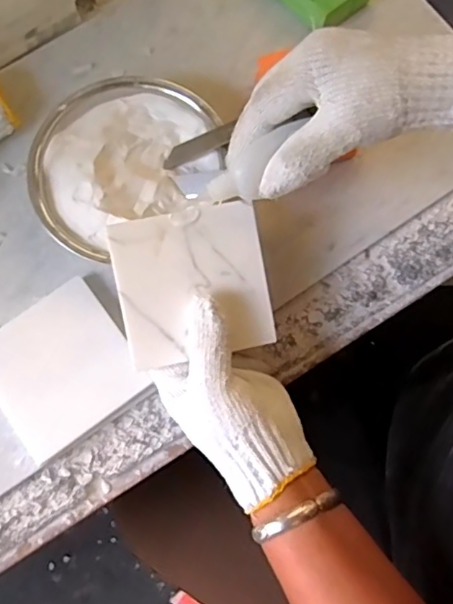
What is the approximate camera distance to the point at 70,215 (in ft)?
1.317

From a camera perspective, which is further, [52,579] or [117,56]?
[52,579]

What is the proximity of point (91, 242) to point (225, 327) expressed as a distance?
0.398ft

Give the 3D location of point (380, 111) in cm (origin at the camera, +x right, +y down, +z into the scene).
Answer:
(8.6, -10.7, 31.4)

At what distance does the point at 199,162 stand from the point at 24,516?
11.58 inches

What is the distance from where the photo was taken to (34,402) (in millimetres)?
399

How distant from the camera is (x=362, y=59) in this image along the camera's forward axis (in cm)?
31.1

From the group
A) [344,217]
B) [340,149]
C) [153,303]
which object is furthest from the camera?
[344,217]

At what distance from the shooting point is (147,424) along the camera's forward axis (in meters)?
0.417

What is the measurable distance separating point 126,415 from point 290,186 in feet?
0.675

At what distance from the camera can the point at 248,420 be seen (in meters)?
0.353

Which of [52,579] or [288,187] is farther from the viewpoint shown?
[52,579]

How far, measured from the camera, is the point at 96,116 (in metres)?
0.427

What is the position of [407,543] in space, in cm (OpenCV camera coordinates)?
(13.0, 17.6, 41.7)

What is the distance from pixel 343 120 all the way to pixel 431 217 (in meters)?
0.180

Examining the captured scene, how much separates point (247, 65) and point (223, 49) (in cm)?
2.7

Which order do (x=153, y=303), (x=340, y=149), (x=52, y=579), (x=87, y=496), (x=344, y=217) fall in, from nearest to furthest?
(x=340, y=149)
(x=153, y=303)
(x=87, y=496)
(x=344, y=217)
(x=52, y=579)

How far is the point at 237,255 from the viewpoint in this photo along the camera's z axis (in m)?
0.377

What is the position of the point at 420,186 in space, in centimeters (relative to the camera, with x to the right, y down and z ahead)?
(15.8, -9.5, 46.3)

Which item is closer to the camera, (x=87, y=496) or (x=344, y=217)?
(x=87, y=496)

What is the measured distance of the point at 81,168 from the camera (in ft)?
1.329

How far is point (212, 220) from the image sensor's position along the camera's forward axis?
0.369 m

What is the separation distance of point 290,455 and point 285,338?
104 millimetres
